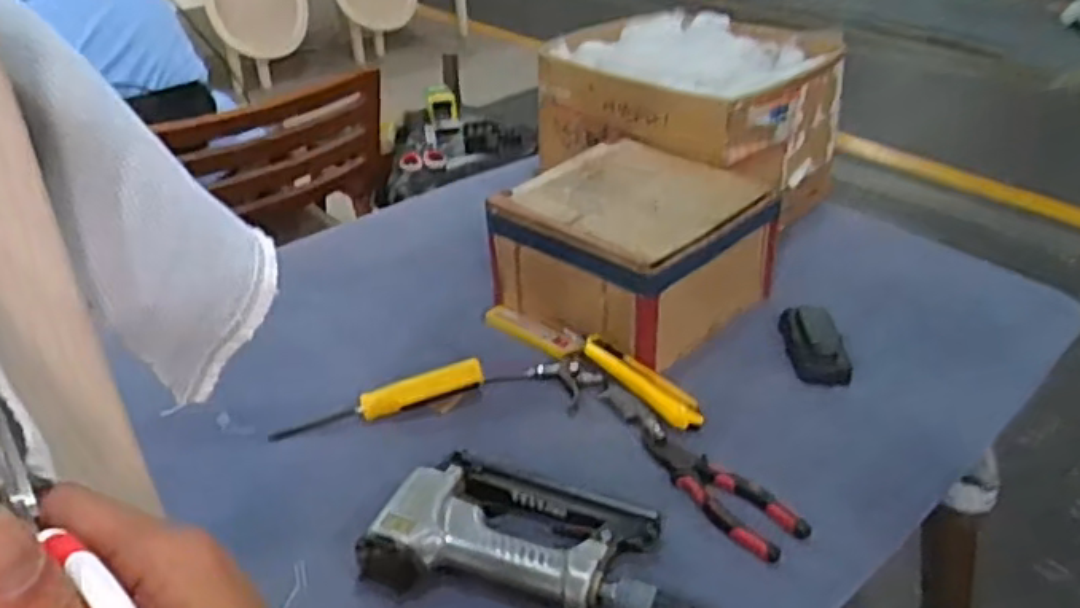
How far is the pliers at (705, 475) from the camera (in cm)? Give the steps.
Opposite edges: (641, 441), (780, 552)
True size across the view ≈ 14.5 cm
Size in pixels = sqrt((780 - 641)^2 + (552 - 441)^2) = 178 px
Focal length ≈ 900 px
Depth = focal length * true size / size in pixels = 900 * 14.5 / 178 = 73.3 cm
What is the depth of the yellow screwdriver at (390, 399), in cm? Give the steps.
Opposite edges: (267, 439), (482, 368)
True size across the view ≈ 20.6 cm
Size in pixels = sqrt((482 - 267)^2 + (439 - 368)^2) = 226 px
Depth = focal length * true size / size in pixels = 900 * 20.6 / 226 = 82.0 cm
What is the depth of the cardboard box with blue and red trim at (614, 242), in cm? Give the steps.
Opposite edges: (489, 244), (777, 244)
True size across the view ≈ 30.2 cm
Size in pixels = 777 - 489 = 288 px
Depth = focal length * true size / size in pixels = 900 * 30.2 / 288 = 94.4 cm
